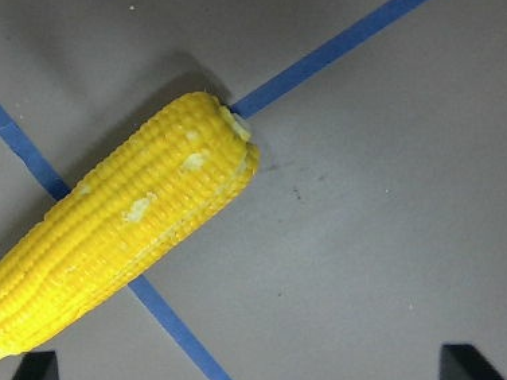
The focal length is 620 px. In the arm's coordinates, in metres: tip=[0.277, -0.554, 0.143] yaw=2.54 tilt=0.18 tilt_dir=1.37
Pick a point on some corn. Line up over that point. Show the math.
Corn: at (187, 162)
Going straight down, the gripper lands at: (208, 204)
Gap right in the image: about -0.007 m
Gap up in the image: about 0.019 m
Image right, in the arm's axes = (cos(yaw), sin(yaw)) = (cos(2.54), sin(2.54)) = (-0.824, 0.566)
Image up, in the arm's axes = (-sin(yaw), cos(yaw)) = (-0.566, -0.824)
Move = gap right * image right + gap up * image up = -0.007 * (-0.824, 0.566) + 0.019 * (-0.566, -0.824) = (-0.005, -0.020) m
New position = tip + move = (0.277, -0.554) + (-0.005, -0.020) = (0.272, -0.574) m
Distance to move = sqrt((-0.005)^2 + (-0.020)^2) = 0.021 m
Lined up before the move (within 0.02 m)? 0.021 >= 0.02, so no
